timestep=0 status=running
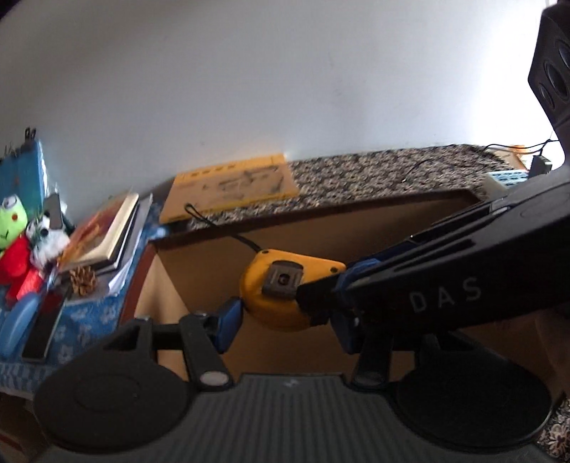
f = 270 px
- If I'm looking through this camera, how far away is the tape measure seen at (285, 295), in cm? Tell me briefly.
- About 12.7cm.
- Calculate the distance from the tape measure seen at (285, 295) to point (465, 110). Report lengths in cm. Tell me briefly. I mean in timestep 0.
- Estimated: 75.7cm.
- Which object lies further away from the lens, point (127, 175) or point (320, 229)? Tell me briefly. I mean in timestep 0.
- Point (127, 175) is deeper.
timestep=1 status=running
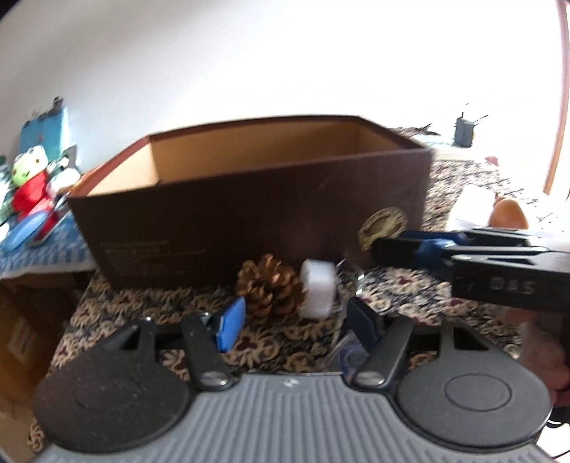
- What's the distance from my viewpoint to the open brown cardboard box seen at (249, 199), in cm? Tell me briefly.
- The camera is 18.2cm from the open brown cardboard box seen at (249, 199).
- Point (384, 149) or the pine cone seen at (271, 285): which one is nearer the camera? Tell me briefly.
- The pine cone seen at (271, 285) is closer to the camera.
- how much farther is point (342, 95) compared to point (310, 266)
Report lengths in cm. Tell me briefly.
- It's 52.8cm deeper.
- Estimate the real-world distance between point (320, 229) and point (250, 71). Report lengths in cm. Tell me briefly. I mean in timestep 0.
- Looks like 43.9cm.
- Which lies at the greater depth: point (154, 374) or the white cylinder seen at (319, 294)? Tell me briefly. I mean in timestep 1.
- The white cylinder seen at (319, 294) is further.
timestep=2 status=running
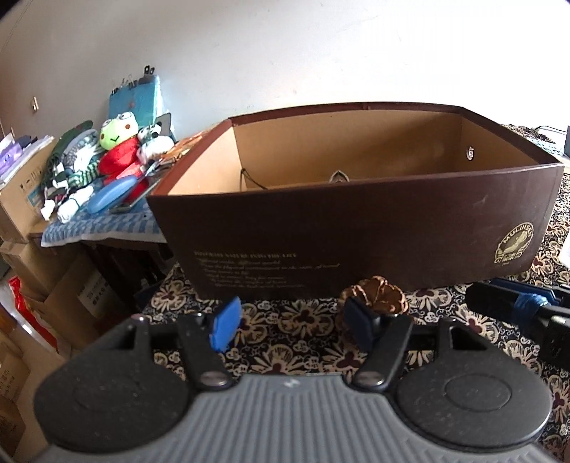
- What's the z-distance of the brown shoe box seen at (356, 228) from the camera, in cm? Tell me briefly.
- About 16.0cm from the camera.
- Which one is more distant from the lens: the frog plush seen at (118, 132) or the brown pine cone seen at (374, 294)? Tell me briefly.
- the frog plush
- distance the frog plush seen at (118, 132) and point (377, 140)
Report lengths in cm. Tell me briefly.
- ~74.2cm
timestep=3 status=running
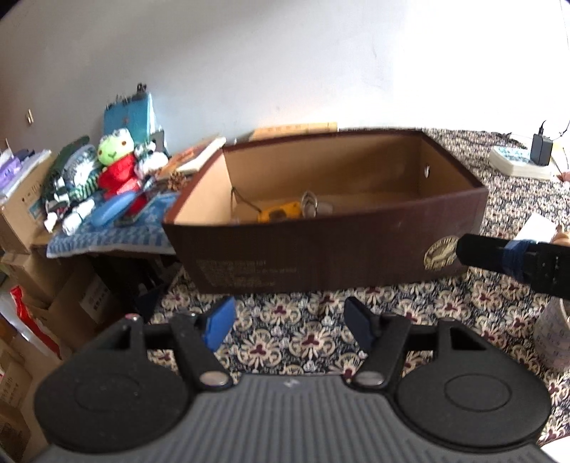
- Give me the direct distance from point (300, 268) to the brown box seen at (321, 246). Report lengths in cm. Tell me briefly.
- Straight line: 3.8cm.
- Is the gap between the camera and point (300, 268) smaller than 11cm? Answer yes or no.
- No
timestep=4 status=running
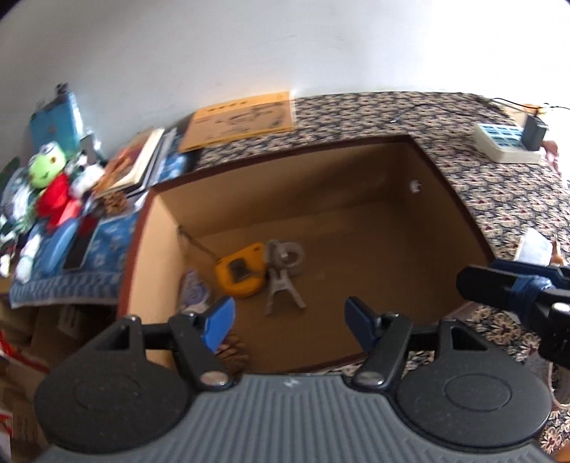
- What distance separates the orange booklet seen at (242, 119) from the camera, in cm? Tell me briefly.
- Estimated at 56.0cm.
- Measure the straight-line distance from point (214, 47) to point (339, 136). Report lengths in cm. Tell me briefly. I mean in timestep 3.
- They're about 59.5cm apart.
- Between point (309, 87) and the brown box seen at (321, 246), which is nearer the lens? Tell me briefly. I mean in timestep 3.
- The brown box seen at (321, 246), it seems.
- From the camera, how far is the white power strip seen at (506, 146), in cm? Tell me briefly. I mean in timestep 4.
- I'd say 37.3cm.
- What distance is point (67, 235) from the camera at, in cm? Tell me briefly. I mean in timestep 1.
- That's 36.3cm.
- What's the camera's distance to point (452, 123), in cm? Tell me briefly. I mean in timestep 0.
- About 58.8cm.
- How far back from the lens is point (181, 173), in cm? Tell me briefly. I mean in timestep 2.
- The camera is 22.2cm from point (181, 173).
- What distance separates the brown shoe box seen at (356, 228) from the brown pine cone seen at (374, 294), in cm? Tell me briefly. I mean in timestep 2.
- About 4.8cm, straight-line.
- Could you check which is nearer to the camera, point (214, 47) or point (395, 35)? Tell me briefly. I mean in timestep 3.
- Going with point (395, 35).
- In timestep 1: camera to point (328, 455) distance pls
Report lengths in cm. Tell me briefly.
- Around 3.6cm.
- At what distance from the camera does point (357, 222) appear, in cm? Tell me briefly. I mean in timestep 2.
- 15.6cm.
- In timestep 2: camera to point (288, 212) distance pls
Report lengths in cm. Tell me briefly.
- I'd say 15.6cm.
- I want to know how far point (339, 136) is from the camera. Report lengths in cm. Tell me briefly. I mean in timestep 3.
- 38.6cm or so.
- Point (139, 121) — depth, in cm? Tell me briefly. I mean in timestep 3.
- Estimated at 75.8cm.
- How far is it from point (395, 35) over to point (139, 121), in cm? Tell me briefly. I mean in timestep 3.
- Roughly 87.4cm.
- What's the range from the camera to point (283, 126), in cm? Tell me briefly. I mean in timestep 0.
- Close to 55.8cm.
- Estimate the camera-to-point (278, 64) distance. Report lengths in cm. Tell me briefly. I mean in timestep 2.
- I'd estimate 63.8cm.
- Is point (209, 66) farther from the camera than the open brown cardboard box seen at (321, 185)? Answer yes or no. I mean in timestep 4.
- Yes
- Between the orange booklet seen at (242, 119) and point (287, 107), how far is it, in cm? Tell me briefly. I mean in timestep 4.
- About 10.8cm apart.
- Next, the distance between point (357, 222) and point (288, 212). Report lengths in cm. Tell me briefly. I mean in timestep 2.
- My estimate is 4.2cm.
